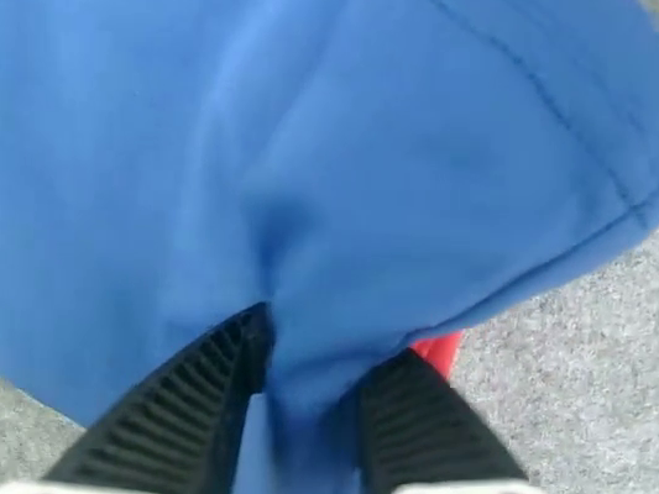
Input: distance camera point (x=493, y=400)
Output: 21.4 centimetres
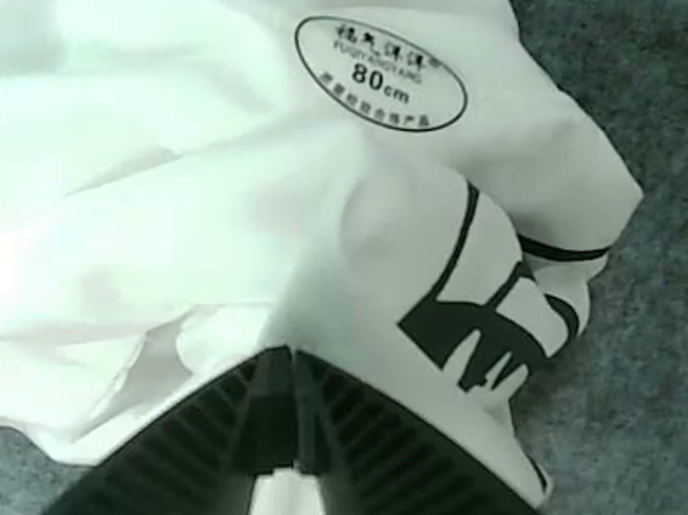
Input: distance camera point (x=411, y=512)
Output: 8.9 centimetres
